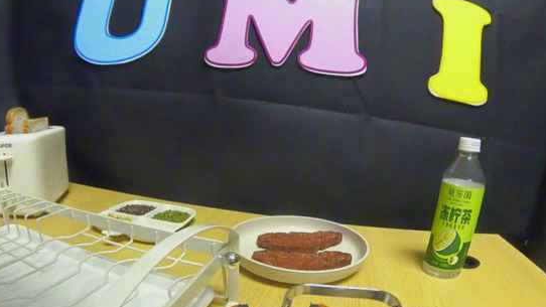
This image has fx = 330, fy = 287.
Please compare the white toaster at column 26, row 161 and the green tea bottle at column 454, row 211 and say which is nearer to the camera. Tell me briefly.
The green tea bottle.
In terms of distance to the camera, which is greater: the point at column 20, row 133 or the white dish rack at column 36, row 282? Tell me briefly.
The point at column 20, row 133, it's more distant.
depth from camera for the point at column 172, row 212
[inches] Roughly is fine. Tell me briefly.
Roughly 22 inches.
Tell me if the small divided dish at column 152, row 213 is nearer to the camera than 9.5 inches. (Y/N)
N
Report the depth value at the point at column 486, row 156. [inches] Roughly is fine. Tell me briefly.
The point at column 486, row 156 sits about 26 inches away.
